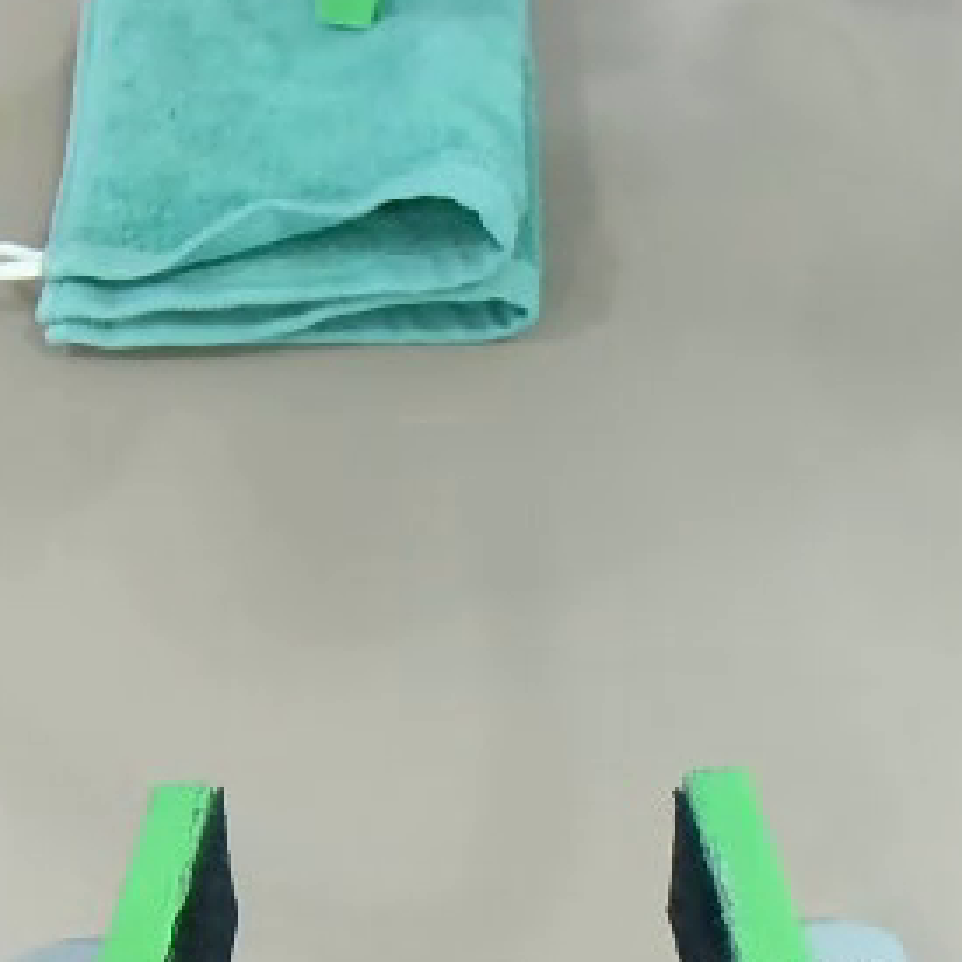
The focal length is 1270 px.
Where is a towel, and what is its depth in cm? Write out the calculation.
Position in the image: (288, 180)
Edges: (68, 154), (536, 144)
Apparent size = √((536 − 68)² + (154 − 144)²) = 468 px
Actual size ≈ 17.0 cm
Depth = focal length × actual size ÷ apparent size = 1270 × 17.0 ÷ 468 = 46.1 cm
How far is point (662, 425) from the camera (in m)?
0.416
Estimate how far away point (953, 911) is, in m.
0.351
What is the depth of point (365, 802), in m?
0.366
